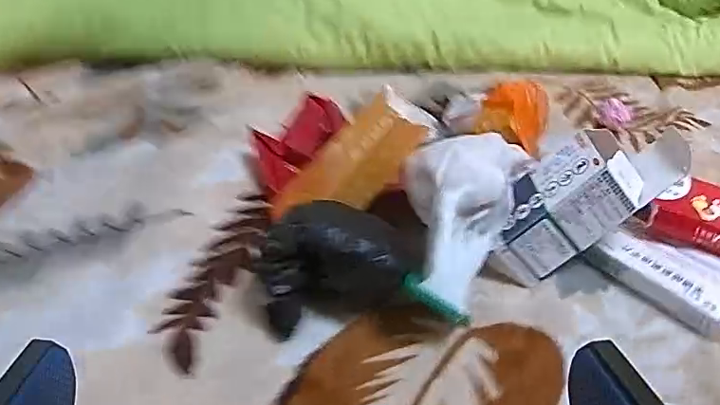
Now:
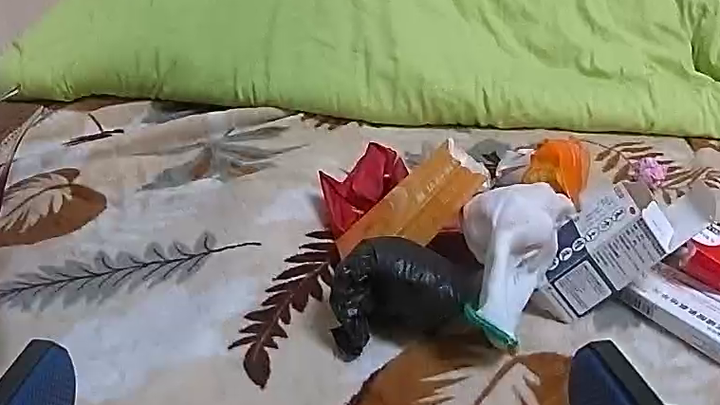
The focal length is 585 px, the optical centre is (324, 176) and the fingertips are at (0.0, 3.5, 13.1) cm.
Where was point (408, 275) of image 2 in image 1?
[341, 245]
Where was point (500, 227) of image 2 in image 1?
[444, 186]
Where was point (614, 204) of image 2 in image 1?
[575, 155]
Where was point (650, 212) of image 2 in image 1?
[616, 163]
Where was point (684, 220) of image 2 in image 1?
[654, 171]
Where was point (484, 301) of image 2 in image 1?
[427, 271]
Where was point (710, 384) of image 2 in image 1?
[688, 356]
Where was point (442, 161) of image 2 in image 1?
[379, 114]
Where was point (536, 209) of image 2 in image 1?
[485, 164]
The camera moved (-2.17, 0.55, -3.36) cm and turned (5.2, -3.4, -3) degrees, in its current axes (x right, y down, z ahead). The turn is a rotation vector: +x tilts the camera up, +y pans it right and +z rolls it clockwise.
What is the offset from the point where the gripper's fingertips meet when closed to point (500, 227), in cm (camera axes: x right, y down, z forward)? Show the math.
In image 1: (444, 186)
Lens distortion: too large to triangulate
Estimated depth: about 29.2 cm
Right of the camera: about 9.1 cm
Down from the camera: about 2.6 cm
From the fingertips = (right, down, depth) - fingertips = (9.1, 2.6, 29.2) - (0.0, 3.5, 13.1) = (9.1, -0.9, 16.1) cm
Is that point where the fingertips would close? no
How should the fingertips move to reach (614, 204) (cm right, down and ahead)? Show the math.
In image 1: (575, 155)
Lens distortion: too large to triangulate
Estimated depth: about 30.8 cm
Right of the camera: about 16.8 cm
Down from the camera: about 1.6 cm
From the fingertips = (right, down, depth) - fingertips = (16.8, 1.6, 30.8) - (0.0, 3.5, 13.1) = (16.8, -1.9, 17.7) cm
Is that point where the fingertips would close? no
